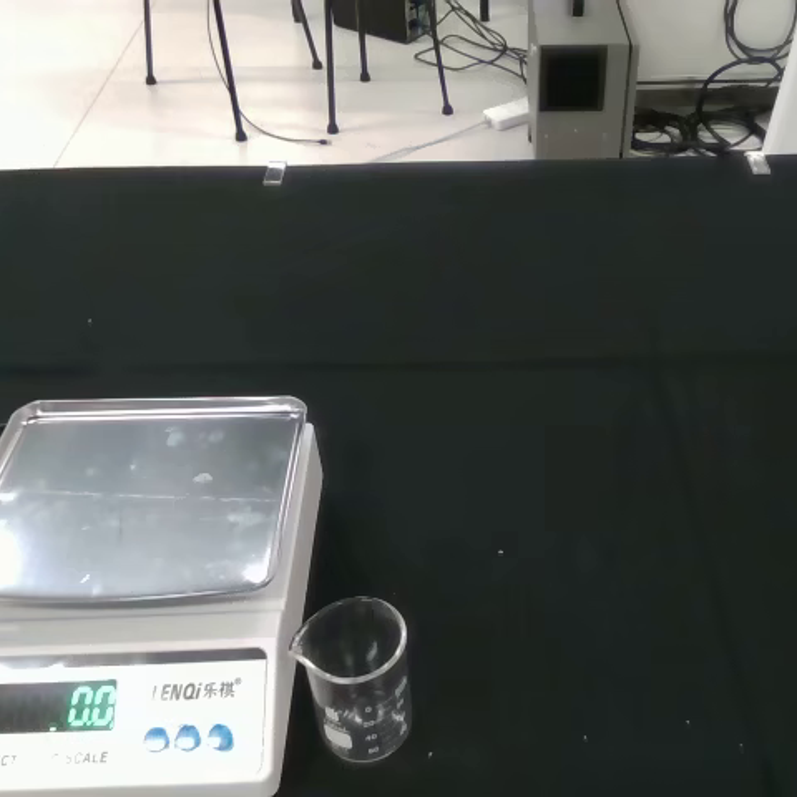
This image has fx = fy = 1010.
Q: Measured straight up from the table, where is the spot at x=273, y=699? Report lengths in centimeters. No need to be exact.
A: about 4 cm
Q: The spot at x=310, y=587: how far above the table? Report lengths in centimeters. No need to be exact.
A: about 0 cm
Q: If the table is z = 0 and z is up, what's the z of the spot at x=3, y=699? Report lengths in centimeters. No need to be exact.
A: about 4 cm
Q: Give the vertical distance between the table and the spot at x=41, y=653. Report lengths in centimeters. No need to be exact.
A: about 5 cm
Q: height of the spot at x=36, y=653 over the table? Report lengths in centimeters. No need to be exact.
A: about 5 cm
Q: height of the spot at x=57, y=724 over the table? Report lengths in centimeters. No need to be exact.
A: about 4 cm
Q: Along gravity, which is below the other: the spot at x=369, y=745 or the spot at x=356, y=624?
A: the spot at x=369, y=745
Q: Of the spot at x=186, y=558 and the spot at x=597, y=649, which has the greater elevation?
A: the spot at x=186, y=558
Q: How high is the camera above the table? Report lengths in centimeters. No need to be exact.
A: about 50 cm
